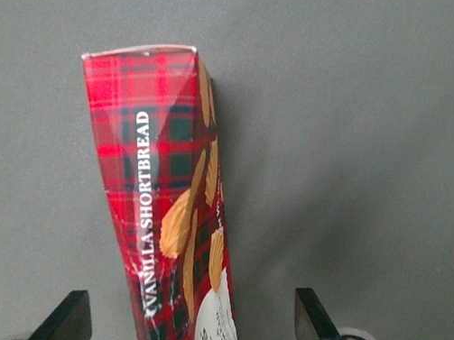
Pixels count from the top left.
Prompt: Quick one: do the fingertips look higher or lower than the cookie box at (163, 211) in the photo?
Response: lower

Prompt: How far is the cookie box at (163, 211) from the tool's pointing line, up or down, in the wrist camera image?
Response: 4.9 centimetres up

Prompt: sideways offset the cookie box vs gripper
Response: 0.5 centimetres to the left

